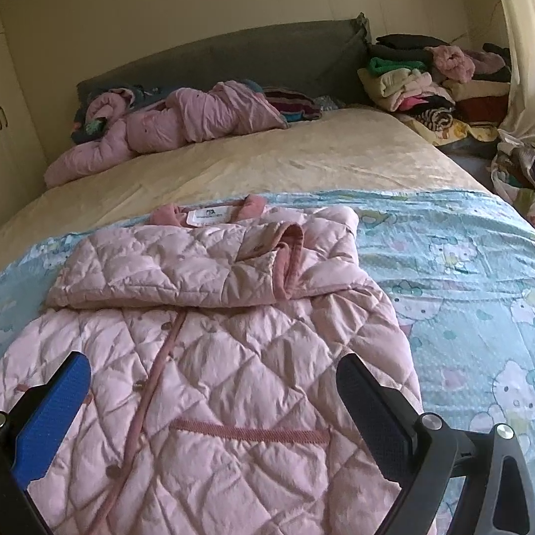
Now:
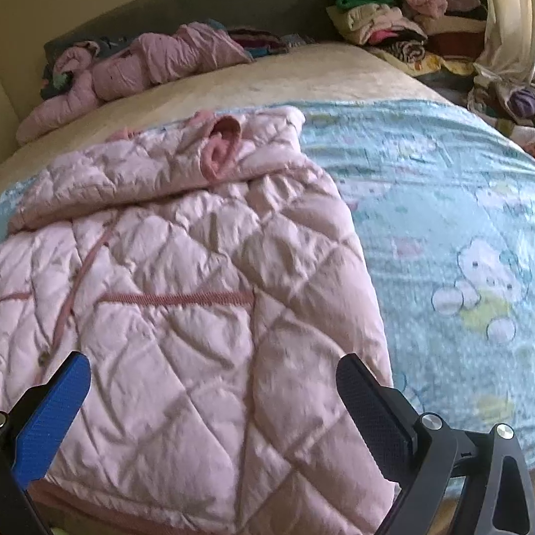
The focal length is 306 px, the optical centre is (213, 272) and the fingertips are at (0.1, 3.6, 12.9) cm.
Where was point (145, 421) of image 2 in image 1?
out of view
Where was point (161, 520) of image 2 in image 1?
out of view
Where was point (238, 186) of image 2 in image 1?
[303, 304]
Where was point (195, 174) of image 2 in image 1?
[267, 295]
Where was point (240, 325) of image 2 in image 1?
[319, 463]
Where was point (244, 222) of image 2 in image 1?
[318, 357]
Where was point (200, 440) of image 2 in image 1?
out of view
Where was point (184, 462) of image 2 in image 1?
out of view
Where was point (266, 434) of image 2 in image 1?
out of view
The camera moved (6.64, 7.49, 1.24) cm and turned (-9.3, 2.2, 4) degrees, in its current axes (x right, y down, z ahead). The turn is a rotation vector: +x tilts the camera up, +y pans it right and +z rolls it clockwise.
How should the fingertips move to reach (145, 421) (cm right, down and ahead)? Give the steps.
In image 1: out of view, so can't triangulate
Depth: about 17.1 cm
Right of the camera: about -4.2 cm
Down from the camera: about 9.3 cm
Offset = (right, down, depth) - fingertips = (-4.2, 9.3, 17.1) - (0.1, 3.6, 12.9) = (-4.3, 5.7, 4.2) cm
Would the fingertips close on that exact spot? no
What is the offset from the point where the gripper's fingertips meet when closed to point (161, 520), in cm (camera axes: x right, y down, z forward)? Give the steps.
In image 1: out of view, so can't triangulate
Depth: about 13.7 cm
Right of the camera: about -3.1 cm
Down from the camera: about 15.0 cm
Offset = (right, down, depth) - fingertips = (-3.1, 15.0, 13.7) - (0.1, 3.6, 12.9) = (-3.2, 11.4, 0.8) cm
Would the fingertips close on that exact spot? no
